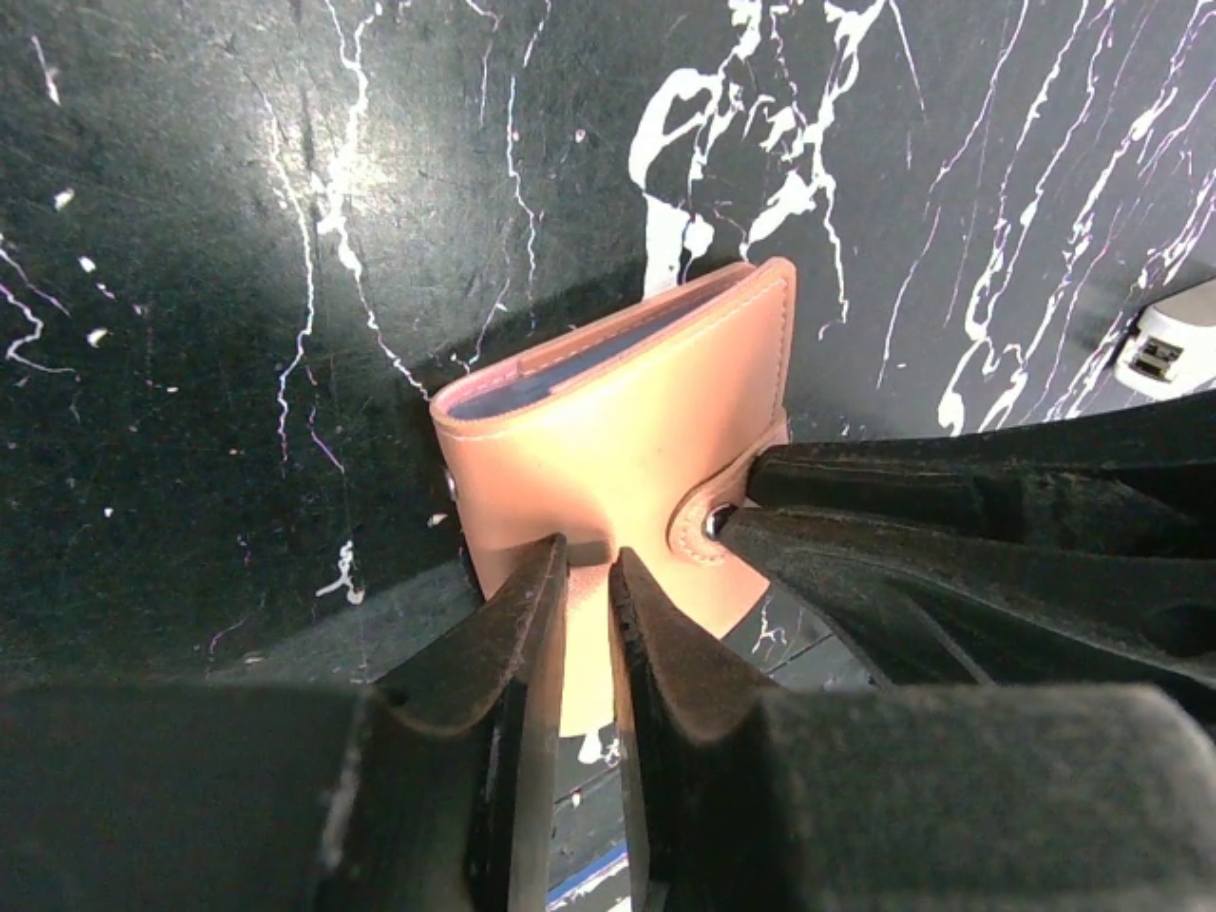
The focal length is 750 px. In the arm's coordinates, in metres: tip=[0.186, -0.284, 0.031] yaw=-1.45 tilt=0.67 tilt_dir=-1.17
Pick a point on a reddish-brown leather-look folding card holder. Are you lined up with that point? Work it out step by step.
Reddish-brown leather-look folding card holder: pixel (605, 437)
Spot straight below the gripper: (585, 555)
Gap right in the picture ≈ 0.003 m
Gap up in the picture ≈ 0.029 m
Picture right, in the arm's axes = (cos(yaw), sin(yaw)) = (cos(-1.45), sin(-1.45)) = (0.121, -0.993)
Picture up, in the arm's axes = (-sin(yaw), cos(yaw)) = (0.993, 0.121)
Move = gap right × picture right + gap up × picture up = 0.003 × (0.121, -0.993) + 0.029 × (0.993, 0.121) = (0.029, 0.001) m
Target = tip + move = (0.186, -0.284) + (0.029, 0.001) = (0.215, -0.283) m
Distance to move = √(0.029² + 0.001²) = 0.029 m
Lined up (within 0.02 m)? 0.029 ≥ 0.02, so no
